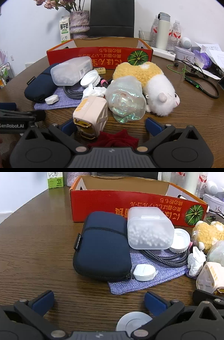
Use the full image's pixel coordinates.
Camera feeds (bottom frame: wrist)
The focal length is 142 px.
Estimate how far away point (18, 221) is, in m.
0.312
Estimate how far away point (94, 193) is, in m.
0.250
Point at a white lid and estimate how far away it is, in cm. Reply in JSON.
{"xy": [180, 241], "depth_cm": 19.4}
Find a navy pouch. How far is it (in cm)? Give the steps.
Position in the image: (103, 246)
Opposite edges: (74, 243), (130, 249)
Size in pixels = sqrt((130 - 74)^2 + (249 - 243)^2) = 56 px
Real size: about 7.1 cm
Distance from the camera = focal length * real size / size in pixels = 142 * 7.1 / 56 = 18.0 cm
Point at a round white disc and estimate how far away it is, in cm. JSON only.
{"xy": [132, 322], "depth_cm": 13.0}
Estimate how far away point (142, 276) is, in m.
0.162
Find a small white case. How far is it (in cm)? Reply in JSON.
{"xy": [145, 272], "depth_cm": 16.6}
